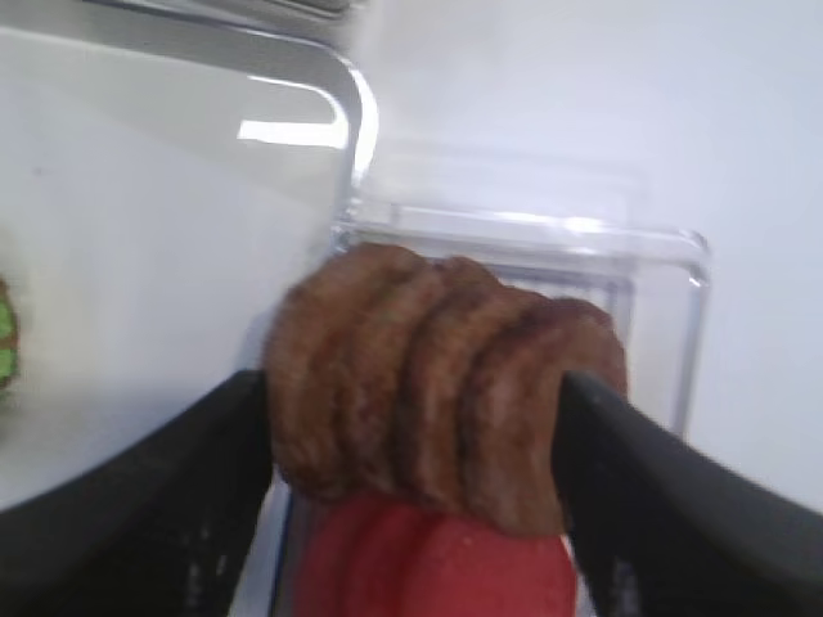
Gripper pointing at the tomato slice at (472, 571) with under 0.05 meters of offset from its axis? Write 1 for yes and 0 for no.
0
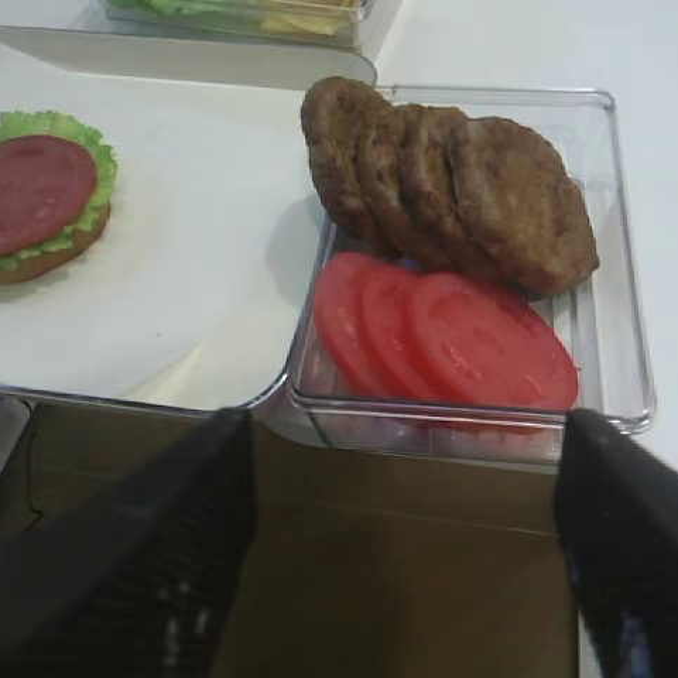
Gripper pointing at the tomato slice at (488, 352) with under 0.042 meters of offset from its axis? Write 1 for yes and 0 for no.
0
